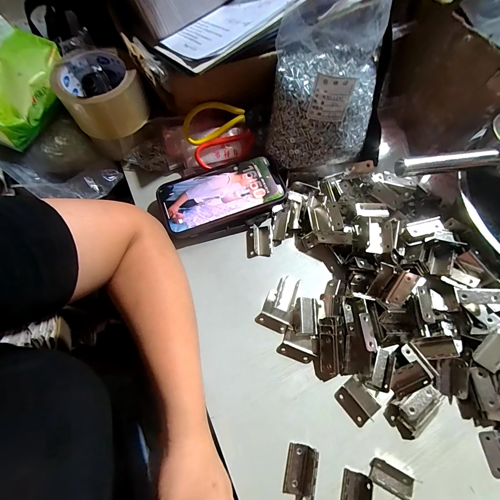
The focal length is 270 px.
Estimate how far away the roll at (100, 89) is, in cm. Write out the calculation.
Edge pixels: (73, 51), (133, 133)
Actual size across the line of sight: about 12.7 cm
Size in pixels = sqrt((133 - 73)^2 + (133 - 51)^2) = 102 px
Depth = focal length * actual size / size in pixels = 270 * 12.7 / 102 = 33.6 cm
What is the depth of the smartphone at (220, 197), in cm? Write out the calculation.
Edge pixels: (162, 214), (281, 179)
Actual size across the line of sight: about 16.3 cm
Size in pixels = sqrt((281 - 162)^2 + (214 - 179)^2) = 124 px
Depth = focal length * actual size / size in pixels = 270 * 16.3 / 124 = 35.5 cm
